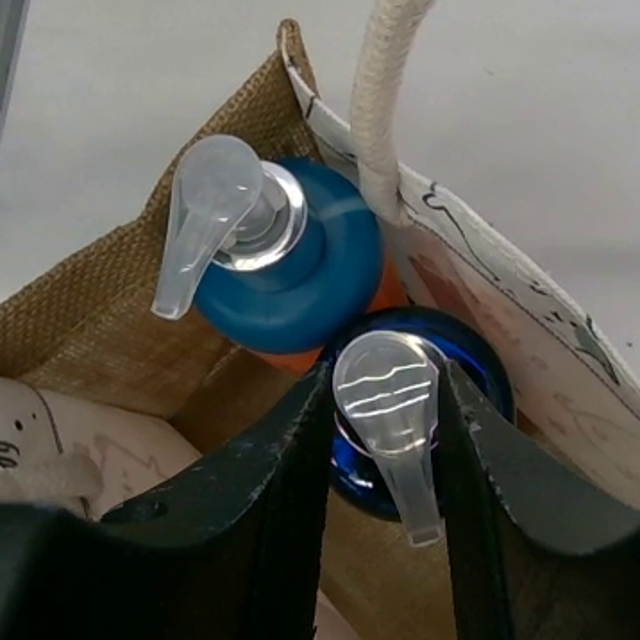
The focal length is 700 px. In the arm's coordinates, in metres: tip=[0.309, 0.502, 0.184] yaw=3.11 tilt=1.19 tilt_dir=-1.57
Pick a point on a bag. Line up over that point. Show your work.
Bag: at (75, 333)
Going straight down, the gripper lands at: (383, 379)
Gap right in the image ≈ -0.091 m
Gap up in the image ≈ 0.020 m
Image right, in the arm's axes = (cos(yaw), sin(yaw)) = (cos(3.11), sin(3.11)) = (-1.000, 0.032)
Image up, in the arm's axes = (-sin(yaw), cos(yaw)) = (-0.032, -1.000)
Move = gap right × image right + gap up × image up = -0.091 × (-1.000, 0.032) + 0.020 × (-0.032, -1.000) = (0.090, -0.023) m
New position = tip + move = (0.309, 0.502) + (0.090, -0.023) = (0.399, 0.479) m
Distance to move = √(0.090² + (-0.023)²) = 0.093 m
Lined up before moving (within 0.02 m)? 0.093 ≥ 0.02, so no
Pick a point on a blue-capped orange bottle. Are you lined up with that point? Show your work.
Blue-capped orange bottle: at (276, 244)
Going straight down, the gripper lands at: (383, 379)
Gap right in the image ≈ -0.026 m
Gap up in the image ≈ 0.032 m
Image right, in the arm's axes = (cos(yaw), sin(yaw)) = (cos(3.11), sin(3.11)) = (-1.000, 0.032)
Image up, in the arm's axes = (-sin(yaw), cos(yaw)) = (-0.032, -1.000)
Move = gap right × image right + gap up × image up = -0.026 × (-1.000, 0.032) + 0.032 × (-0.032, -1.000) = (0.025, -0.033) m
New position = tip + move = (0.309, 0.502) + (0.025, -0.033) = (0.334, 0.469) m
Distance to move = √(0.025² + (-0.033)²) = 0.041 m
Lined up (within 0.02 m)? 0.041 ≥ 0.02, so no
